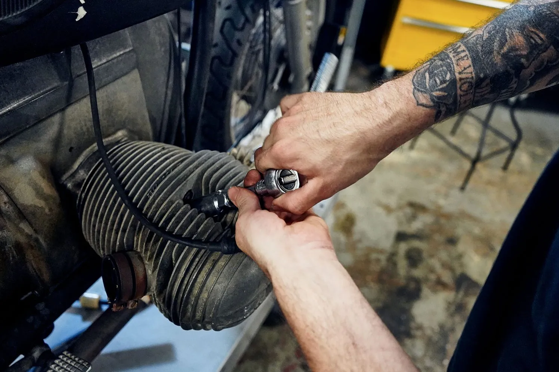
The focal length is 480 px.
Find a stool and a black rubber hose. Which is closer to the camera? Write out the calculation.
Stool: pixel (481, 142), depth ≈ 148.5 cm
Black rubber hose: pixel (121, 192), depth ≈ 58.0 cm
Compare the depths: 58.0 < 148.5
Closer to the camera: black rubber hose
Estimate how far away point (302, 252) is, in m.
0.48
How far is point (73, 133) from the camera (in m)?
0.61
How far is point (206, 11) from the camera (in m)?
0.65
